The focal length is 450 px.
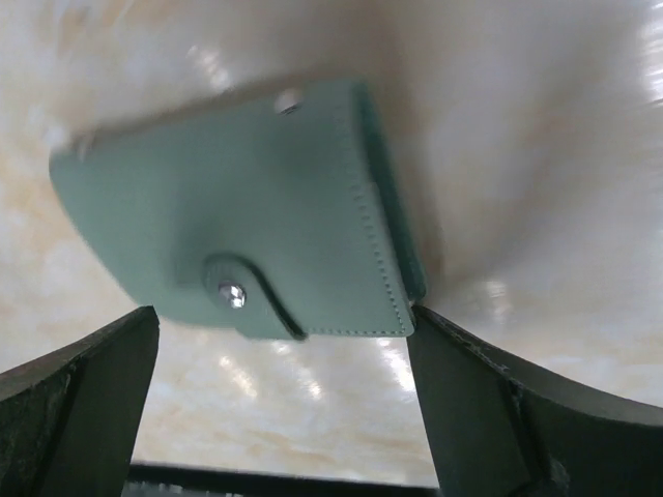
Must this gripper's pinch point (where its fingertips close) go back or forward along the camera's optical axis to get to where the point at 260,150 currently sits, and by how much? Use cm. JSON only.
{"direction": "back", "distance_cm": 3.2}

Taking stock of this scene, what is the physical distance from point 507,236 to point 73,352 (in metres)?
0.11

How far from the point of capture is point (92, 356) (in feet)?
0.30

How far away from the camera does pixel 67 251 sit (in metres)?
0.18

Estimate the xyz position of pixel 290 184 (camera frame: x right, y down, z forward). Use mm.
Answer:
(-11, -17, 117)

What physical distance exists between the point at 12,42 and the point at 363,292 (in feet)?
0.41

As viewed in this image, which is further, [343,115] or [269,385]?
[269,385]

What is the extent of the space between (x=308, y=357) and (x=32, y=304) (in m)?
0.15

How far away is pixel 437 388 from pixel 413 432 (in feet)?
0.31

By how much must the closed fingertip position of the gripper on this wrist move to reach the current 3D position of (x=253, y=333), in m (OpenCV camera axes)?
(-0.012, 0.009, 0.012)

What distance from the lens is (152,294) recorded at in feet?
0.56

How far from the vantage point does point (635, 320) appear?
0.13m

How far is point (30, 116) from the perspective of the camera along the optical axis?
0.459 ft

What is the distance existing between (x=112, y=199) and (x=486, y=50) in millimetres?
120

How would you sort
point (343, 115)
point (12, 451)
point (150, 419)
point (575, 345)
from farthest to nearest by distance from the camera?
point (150, 419) > point (575, 345) > point (343, 115) > point (12, 451)

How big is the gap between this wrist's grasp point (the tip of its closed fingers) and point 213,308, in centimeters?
2.8

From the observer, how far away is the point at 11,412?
0.214 ft

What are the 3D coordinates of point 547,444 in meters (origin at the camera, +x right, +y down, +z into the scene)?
(0.033, 0.030, 0.071)

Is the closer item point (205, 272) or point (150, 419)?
point (205, 272)

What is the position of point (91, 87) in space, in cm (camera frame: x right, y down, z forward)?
(-7.1, -4.8, 12.7)

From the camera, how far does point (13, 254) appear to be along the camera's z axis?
0.639 feet

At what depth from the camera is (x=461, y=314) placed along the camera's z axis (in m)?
0.15

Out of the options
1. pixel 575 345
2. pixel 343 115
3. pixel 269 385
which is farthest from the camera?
pixel 269 385

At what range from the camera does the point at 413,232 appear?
13.2cm

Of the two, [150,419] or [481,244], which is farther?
[150,419]

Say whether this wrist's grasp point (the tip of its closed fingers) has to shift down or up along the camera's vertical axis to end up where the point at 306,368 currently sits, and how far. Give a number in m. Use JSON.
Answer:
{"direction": "down", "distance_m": 0.030}
